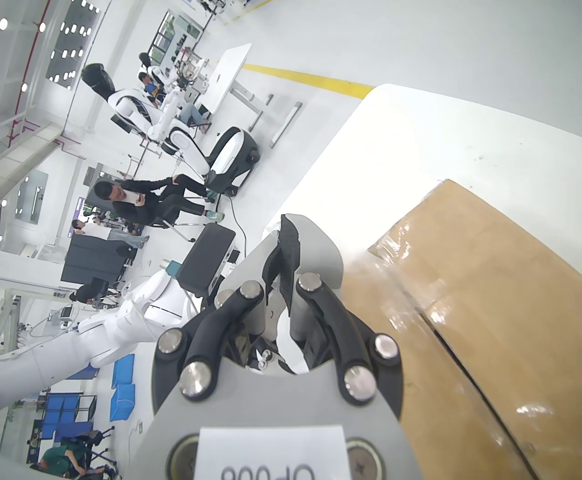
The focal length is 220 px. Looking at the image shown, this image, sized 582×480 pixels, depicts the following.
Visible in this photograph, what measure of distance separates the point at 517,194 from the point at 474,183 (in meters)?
0.064

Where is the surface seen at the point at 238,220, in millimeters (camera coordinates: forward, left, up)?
(2176, 457, 117)

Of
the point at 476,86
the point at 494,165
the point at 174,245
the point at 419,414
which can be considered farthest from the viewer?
the point at 174,245

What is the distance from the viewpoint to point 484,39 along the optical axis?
0.950 m

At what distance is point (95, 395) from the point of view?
420.3 centimetres

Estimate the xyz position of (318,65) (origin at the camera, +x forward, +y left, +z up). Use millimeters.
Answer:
(1970, -334, 1568)

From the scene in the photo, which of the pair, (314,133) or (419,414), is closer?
(419,414)

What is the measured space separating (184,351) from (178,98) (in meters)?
1.957

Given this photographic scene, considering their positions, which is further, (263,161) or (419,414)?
(263,161)

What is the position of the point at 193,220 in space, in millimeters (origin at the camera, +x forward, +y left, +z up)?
(2929, 1222, 152)

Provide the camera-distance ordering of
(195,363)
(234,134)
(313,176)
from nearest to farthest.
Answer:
(195,363) → (313,176) → (234,134)

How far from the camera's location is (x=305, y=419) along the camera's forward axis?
49mm

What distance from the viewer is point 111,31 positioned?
14.823 ft

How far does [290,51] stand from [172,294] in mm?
3110

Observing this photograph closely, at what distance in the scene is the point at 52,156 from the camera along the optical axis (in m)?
5.321

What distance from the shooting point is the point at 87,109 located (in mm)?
5352

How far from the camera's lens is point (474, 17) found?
1007 mm

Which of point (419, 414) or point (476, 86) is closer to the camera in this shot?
point (419, 414)

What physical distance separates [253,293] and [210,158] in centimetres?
236.6

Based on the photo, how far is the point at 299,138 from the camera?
6.100 feet

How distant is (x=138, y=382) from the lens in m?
2.873

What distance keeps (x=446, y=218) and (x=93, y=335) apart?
0.608 metres

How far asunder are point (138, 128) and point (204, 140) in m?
2.130
